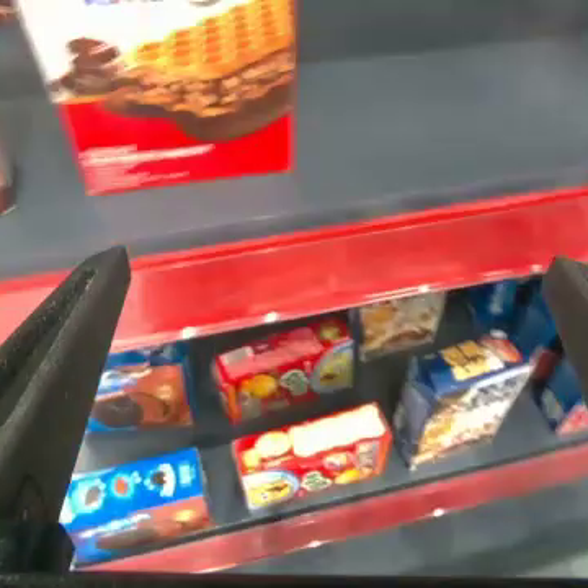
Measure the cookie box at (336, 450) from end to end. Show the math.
Physical size ≈ 14.8 cm
Edge pixels: (241, 476), (389, 436)
Size in pixels = √((389 − 241)² + (476 − 436)²) = 153 px
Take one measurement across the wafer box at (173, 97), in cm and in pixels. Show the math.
Physical size ≈ 9.9 cm
Edge pixels: (51, 97), (293, 97)
Size in pixels = 293 − 51 = 242 px
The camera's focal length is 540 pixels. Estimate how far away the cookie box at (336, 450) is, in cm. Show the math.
Distance from the camera = focal length × physical size ÷ size in pixels = 540 × 14.8 ÷ 153 = 52.2 cm
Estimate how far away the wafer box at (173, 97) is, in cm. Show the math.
Distance from the camera = focal length × physical size ÷ size in pixels = 540 × 9.9 ÷ 242 = 22.1 cm
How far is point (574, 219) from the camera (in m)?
0.263
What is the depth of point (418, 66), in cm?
33.1
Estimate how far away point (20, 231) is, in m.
0.233
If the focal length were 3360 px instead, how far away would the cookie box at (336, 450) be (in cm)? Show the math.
Distance from the camera = focal length × physical size ÷ size in pixels = 3360 × 14.8 ÷ 153 = 325.0 cm
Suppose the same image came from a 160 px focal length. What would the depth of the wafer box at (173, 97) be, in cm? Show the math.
Distance from the camera = focal length × physical size ÷ size in pixels = 160 × 9.9 ÷ 242 = 6.5 cm
